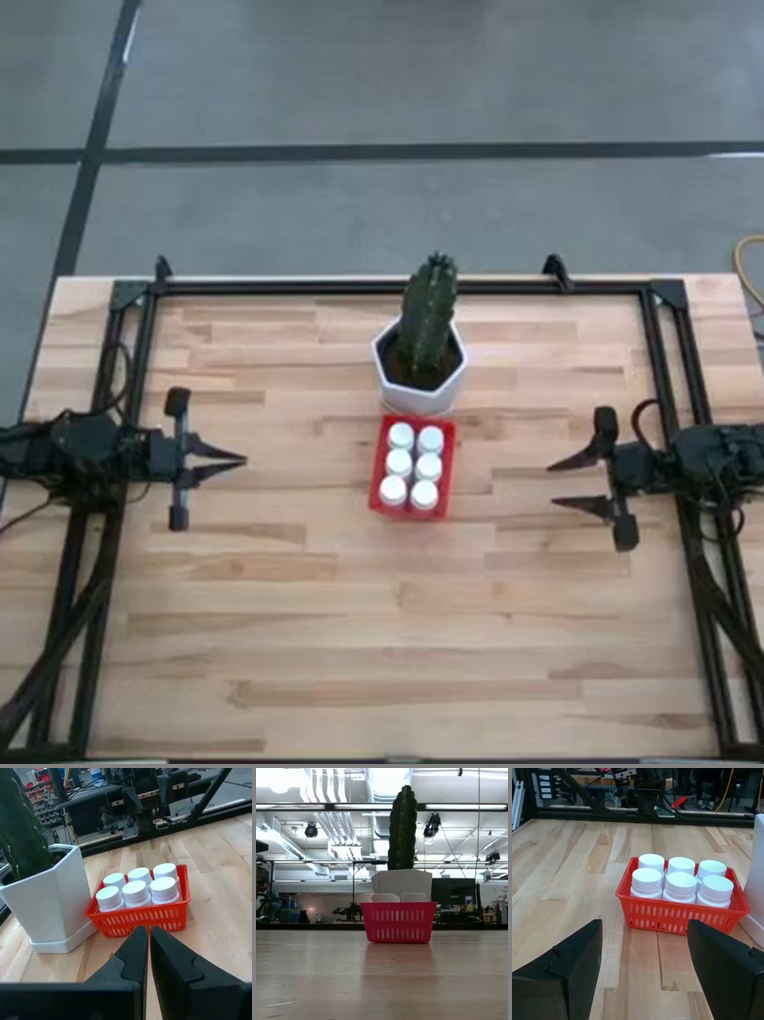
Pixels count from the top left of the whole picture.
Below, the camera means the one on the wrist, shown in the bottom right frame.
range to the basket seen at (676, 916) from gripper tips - 6.5 inches
